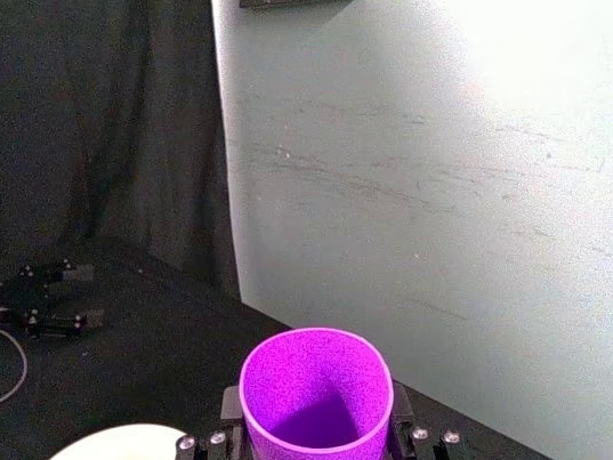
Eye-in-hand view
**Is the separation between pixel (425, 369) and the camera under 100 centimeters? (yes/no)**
yes

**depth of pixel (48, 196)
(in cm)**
87.8 centimeters

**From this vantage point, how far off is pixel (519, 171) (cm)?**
67.3 centimeters

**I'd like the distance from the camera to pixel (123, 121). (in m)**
0.932 meters

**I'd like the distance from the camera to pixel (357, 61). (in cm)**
80.1 centimeters

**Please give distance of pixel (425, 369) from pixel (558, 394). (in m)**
0.225 meters

